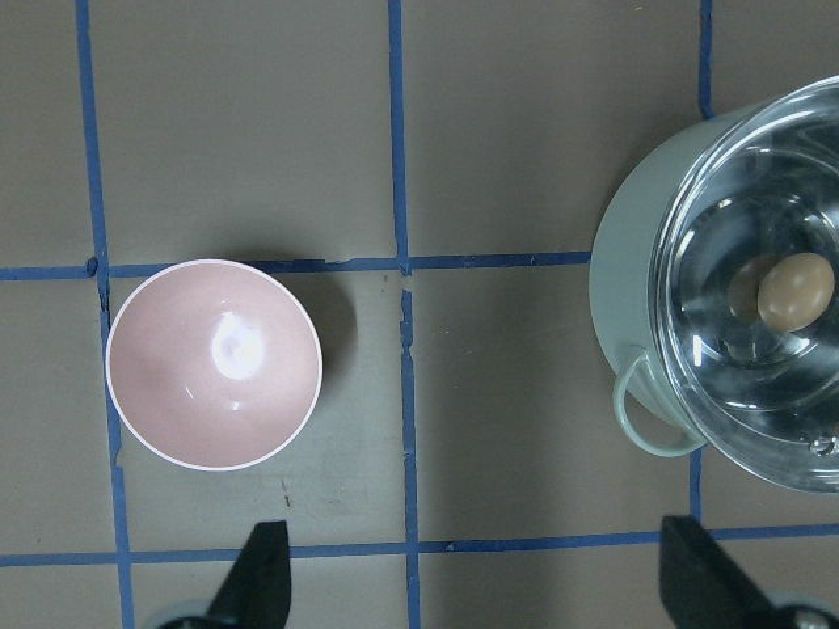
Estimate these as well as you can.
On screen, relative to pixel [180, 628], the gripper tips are higher.
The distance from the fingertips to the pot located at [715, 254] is 37.3 centimeters.
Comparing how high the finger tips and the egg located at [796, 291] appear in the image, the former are lower.
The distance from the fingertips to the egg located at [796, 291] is 35.8 centimeters.
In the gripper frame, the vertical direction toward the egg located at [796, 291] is up.
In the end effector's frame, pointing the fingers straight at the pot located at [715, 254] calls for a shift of 20.6 centimeters right and 7.2 centimeters up.
